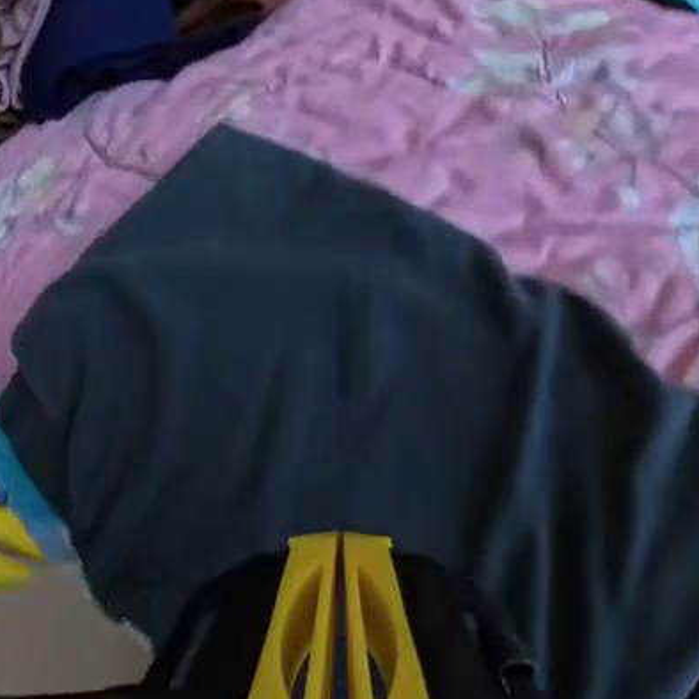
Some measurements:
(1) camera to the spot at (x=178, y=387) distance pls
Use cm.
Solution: The depth is 26.5 centimeters.
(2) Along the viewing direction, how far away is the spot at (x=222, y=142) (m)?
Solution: Maybe 0.340 meters.
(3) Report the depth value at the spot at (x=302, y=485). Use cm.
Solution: Around 22.9 centimeters.
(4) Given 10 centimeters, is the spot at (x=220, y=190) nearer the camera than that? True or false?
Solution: false
